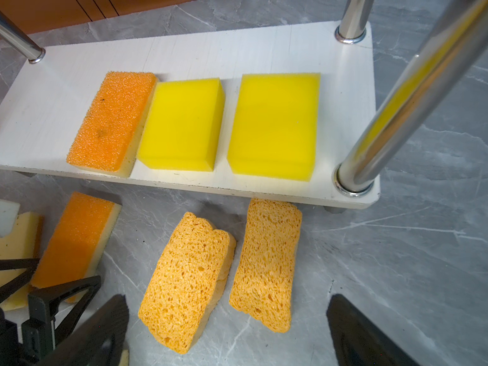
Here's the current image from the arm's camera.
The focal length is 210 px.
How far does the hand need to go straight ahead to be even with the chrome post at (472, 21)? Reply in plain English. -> The along-axis distance from the fingertips to the chrome post at (472, 21) works out to 0.4in.
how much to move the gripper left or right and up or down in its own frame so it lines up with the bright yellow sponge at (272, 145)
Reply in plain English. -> The alignment correction needed for the bright yellow sponge at (272, 145) in the end effector's frame is 1.4in to the right and 1.4in up.
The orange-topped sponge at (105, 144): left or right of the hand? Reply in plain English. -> For alignment with the orange-topped sponge at (105, 144), the direction of travel is left.
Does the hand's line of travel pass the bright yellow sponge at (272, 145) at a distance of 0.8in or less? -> Nope.
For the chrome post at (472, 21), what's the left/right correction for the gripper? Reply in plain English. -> Compared with the fingertips, the chrome post at (472, 21) sits off to the side by 2.7in to the right.
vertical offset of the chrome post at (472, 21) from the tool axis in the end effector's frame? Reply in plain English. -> The TCP, moving up or down in gripper coordinates to center on the chrome post at (472, 21), needs to go 3.9in up.
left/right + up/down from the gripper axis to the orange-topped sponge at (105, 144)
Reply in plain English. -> In the end effector's frame, pointing the fingers straight at the orange-topped sponge at (105, 144) calls for a shift of 5.0in to the left and 0.8in up.
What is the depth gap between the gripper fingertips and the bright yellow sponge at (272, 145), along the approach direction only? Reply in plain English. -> To be level with the bright yellow sponge at (272, 145), the gripper must still advance 4.1in.
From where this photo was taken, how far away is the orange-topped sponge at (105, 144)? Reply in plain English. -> The camera sees the orange-topped sponge at (105, 144) at a depth of 8.8in.
